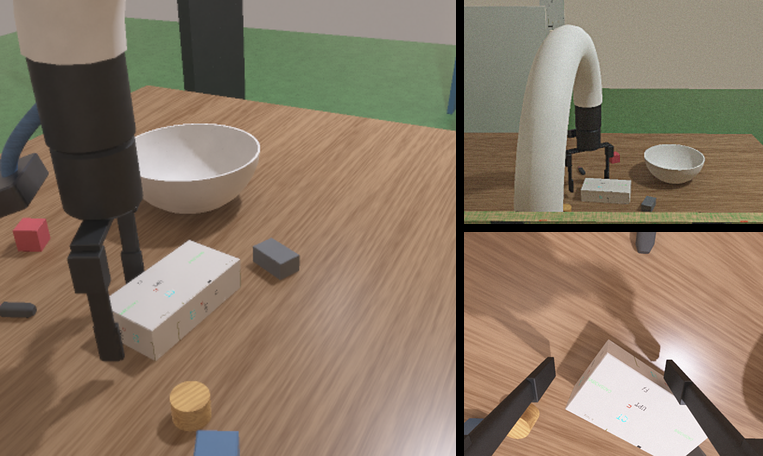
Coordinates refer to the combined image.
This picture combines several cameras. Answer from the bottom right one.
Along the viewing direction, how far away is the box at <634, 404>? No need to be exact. It's 14 cm away.
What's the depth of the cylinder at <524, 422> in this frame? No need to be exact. It's about 16 cm away.
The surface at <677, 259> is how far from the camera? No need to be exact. That's 13 cm.
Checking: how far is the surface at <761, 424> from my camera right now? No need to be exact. About 20 cm.
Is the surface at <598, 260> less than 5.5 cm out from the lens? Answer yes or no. no
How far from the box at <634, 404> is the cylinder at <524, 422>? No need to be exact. Close to 12 cm.
